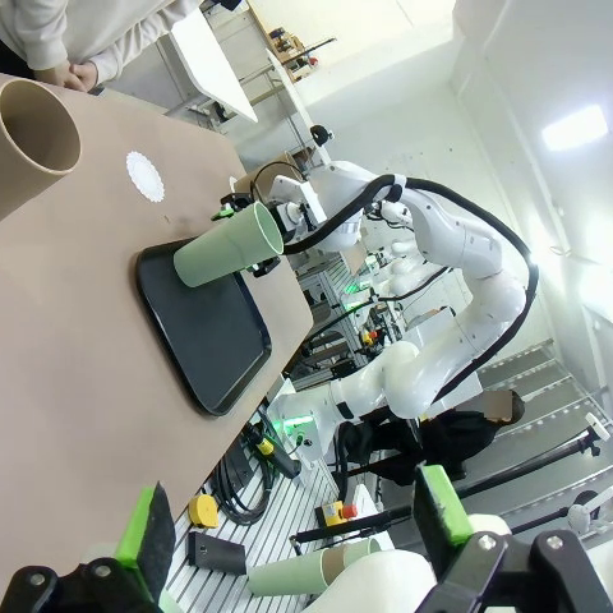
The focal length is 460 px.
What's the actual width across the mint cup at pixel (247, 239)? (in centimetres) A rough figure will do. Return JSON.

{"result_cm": 7}

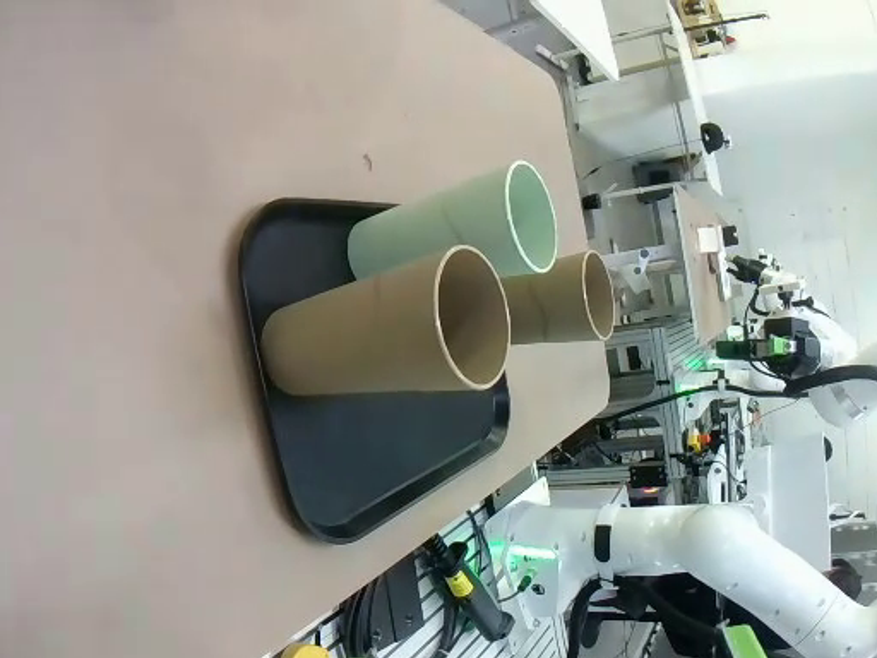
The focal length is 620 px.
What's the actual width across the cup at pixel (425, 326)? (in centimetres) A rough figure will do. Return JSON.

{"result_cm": 7}

